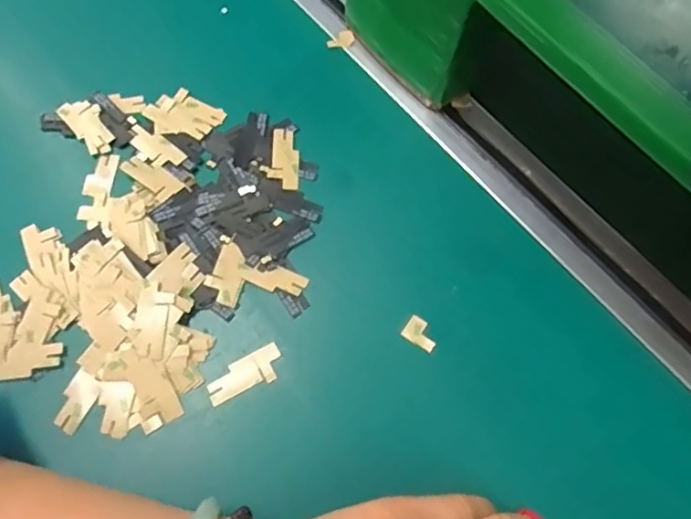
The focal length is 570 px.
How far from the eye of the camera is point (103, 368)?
0.939 feet

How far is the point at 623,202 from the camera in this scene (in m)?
0.563

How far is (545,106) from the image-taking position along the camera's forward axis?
54.4cm

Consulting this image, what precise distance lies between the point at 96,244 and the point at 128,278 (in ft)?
0.087

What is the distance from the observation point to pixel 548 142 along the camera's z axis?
562 mm

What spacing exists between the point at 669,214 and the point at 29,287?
0.546 meters

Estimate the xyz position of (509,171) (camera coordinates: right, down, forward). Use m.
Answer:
(0.099, -0.053, 0.344)

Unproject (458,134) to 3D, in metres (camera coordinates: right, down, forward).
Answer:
(0.070, -0.077, 0.351)

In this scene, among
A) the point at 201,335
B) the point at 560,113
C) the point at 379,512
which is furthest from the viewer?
the point at 560,113

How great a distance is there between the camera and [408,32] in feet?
1.070

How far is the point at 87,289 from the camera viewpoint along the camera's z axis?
0.980ft

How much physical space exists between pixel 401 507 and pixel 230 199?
7.32 inches

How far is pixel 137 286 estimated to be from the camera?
0.297m

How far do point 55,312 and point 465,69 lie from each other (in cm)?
40.3

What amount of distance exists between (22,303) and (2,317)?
11 millimetres

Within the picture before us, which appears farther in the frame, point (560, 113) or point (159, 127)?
point (560, 113)

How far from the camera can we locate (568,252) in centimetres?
32.7

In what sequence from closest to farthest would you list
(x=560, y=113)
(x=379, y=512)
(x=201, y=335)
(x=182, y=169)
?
(x=379, y=512)
(x=201, y=335)
(x=182, y=169)
(x=560, y=113)

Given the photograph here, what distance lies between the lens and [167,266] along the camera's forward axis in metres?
0.303

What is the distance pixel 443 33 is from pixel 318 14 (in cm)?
12.3

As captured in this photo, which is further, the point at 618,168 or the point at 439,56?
the point at 618,168

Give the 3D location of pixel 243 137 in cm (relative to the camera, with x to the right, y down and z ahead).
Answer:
(-6.1, -7.2, 33.8)

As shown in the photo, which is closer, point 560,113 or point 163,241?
point 163,241
